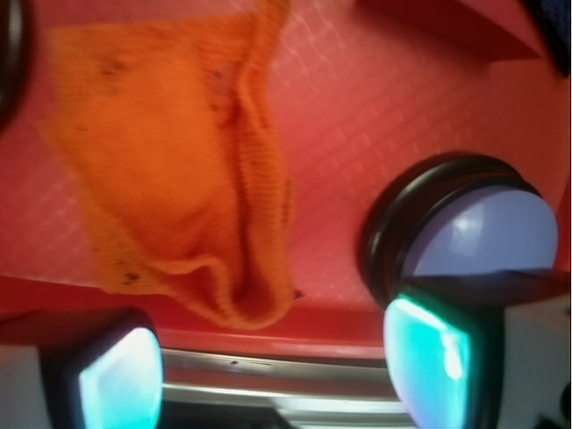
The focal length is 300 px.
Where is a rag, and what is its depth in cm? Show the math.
Pixel: (179, 160)
Opposite edges: (68, 167), (283, 164)
Span in the image = √((283 - 68)² + (167 - 164)²) = 215 px
Actual span ≈ 6.5 cm
Depth = focal length × actual span / span in the image = 300 × 6.5 / 215 = 9.1 cm
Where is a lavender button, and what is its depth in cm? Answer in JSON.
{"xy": [483, 231], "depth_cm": 10.6}
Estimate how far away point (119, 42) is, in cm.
8.5
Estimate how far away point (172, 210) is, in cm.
9.4
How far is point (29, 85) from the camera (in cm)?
10.0
